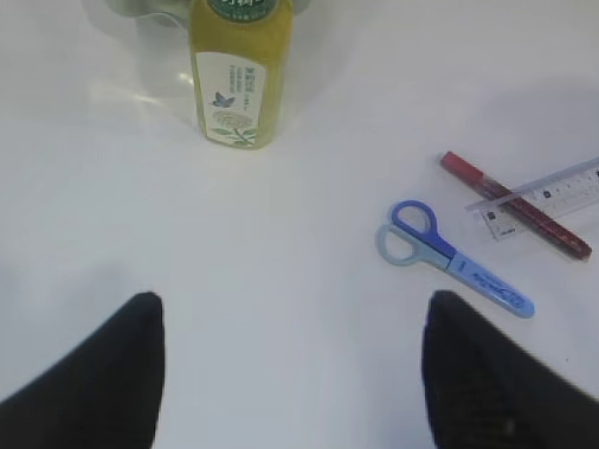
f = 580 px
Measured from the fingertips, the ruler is 40 centimeters away.
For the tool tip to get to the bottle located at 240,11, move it 3 centimeters to the left, 4 centimeters up and 23 centimeters forward.
